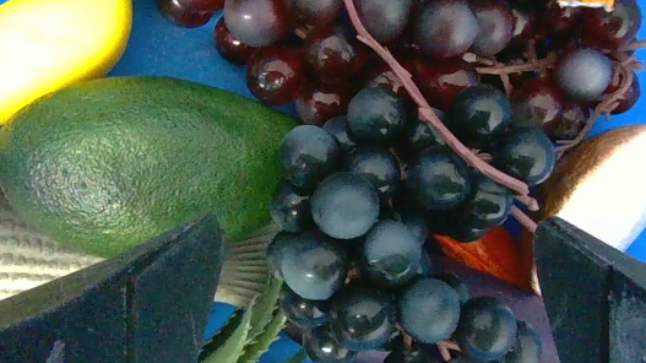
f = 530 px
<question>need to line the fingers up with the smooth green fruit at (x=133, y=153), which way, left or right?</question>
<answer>left</answer>
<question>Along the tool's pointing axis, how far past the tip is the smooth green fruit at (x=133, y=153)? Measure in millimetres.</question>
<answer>16</answer>
